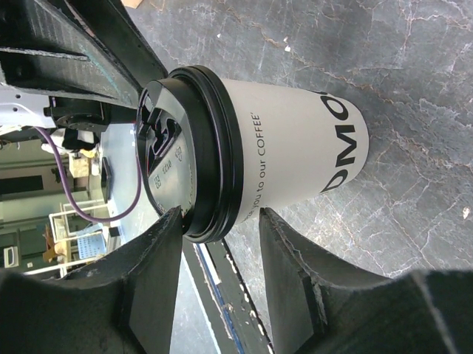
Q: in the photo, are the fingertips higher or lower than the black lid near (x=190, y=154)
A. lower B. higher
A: A
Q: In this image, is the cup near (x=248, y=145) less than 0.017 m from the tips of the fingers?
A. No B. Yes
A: A
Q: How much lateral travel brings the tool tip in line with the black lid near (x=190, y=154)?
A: left 1.2 cm
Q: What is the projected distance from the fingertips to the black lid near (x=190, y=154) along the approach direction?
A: 0.7 cm
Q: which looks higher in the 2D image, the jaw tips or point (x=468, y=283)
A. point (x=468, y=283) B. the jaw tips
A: B
